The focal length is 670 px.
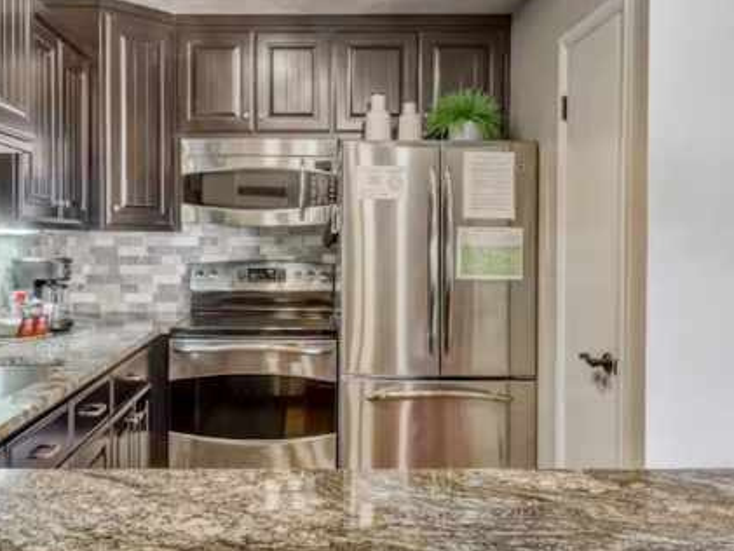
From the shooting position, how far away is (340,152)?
242cm

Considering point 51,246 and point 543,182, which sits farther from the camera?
point 51,246

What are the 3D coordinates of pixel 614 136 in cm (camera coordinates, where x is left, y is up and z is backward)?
(-63, 36, -179)

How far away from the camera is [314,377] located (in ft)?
8.07

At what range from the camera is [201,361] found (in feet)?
8.05

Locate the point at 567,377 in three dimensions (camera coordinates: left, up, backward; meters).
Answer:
(-0.61, -0.31, -2.18)

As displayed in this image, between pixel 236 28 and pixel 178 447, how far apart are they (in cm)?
165

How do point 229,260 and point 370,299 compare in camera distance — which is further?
point 229,260

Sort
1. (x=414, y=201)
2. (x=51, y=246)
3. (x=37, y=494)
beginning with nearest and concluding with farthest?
(x=37, y=494) < (x=414, y=201) < (x=51, y=246)

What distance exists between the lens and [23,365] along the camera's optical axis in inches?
73.1

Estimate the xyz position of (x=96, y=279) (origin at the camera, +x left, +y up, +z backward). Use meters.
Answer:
(1.19, -0.02, -2.85)

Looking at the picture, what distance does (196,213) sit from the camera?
265cm

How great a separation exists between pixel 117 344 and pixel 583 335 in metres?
1.43

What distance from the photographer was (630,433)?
1728mm

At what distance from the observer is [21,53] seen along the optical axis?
4.68 feet

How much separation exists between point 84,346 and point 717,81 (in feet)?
6.16

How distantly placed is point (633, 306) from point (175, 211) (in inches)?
68.3

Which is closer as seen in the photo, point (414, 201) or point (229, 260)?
point (414, 201)

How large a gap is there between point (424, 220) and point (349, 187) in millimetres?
285

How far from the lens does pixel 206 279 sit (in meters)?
2.86

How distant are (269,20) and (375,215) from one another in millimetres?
953

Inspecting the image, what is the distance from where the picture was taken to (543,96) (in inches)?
92.6

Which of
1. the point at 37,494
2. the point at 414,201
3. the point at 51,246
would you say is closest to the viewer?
the point at 37,494
